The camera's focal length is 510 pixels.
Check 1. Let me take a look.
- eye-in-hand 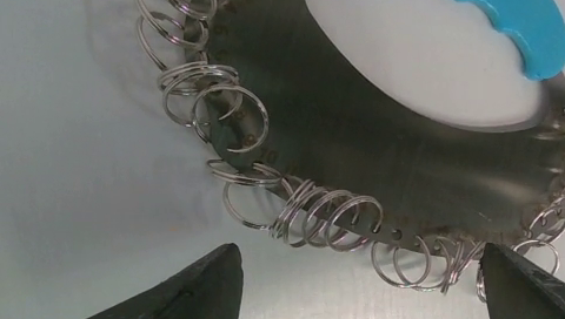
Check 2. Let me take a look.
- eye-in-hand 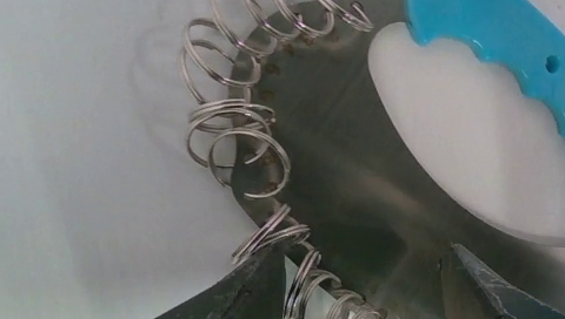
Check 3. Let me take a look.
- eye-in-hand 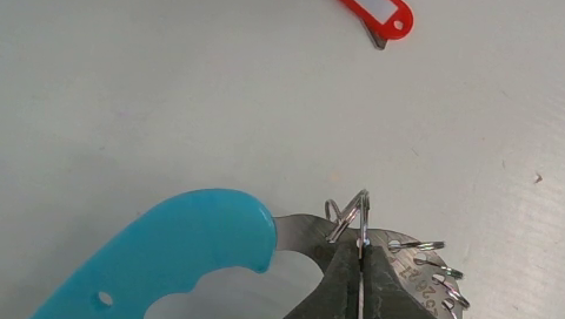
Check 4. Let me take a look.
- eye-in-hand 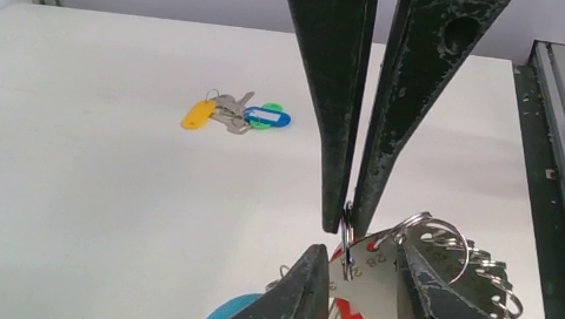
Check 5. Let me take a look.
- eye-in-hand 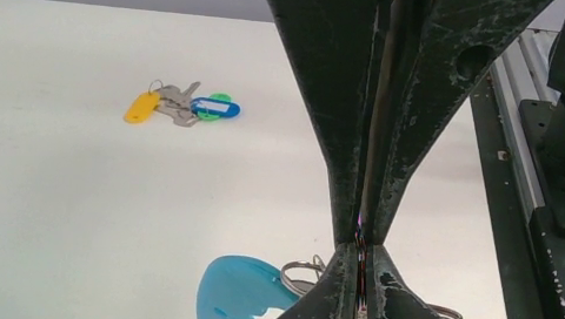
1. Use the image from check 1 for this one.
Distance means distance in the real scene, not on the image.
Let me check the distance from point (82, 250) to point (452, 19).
Looks like 15.0 centimeters.
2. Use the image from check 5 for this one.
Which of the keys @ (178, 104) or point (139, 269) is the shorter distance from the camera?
Going with point (139, 269).
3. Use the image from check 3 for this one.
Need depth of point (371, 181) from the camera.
23.2 centimeters or so.
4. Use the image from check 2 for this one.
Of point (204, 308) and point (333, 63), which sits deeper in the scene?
That's point (333, 63).
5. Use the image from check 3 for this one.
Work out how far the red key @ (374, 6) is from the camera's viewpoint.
25.6 centimeters from the camera.
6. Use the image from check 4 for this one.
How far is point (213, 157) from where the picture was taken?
About 48.6 centimeters.
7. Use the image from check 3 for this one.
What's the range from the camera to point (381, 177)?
Estimated at 23.2 centimeters.
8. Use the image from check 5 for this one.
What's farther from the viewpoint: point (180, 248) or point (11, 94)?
Point (11, 94) is more distant.
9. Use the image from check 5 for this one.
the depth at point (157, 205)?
The camera is 41.8 centimeters from point (157, 205).
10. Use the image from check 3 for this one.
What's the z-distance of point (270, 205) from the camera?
The depth is 22.9 centimeters.
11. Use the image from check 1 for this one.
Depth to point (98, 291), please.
It's about 15.4 centimeters away.
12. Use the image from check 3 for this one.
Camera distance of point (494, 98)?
Its depth is about 24.4 centimeters.
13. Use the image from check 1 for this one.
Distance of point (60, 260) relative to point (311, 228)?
Looks like 7.5 centimeters.
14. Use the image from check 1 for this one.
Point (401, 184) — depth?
I'd say 18.4 centimeters.
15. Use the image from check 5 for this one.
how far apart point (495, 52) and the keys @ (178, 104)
Around 46.5 centimeters.
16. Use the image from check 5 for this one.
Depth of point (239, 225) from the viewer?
The depth is 39.8 centimeters.
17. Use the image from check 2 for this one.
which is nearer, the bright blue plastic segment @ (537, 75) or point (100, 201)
Point (100, 201) is nearer the lens.
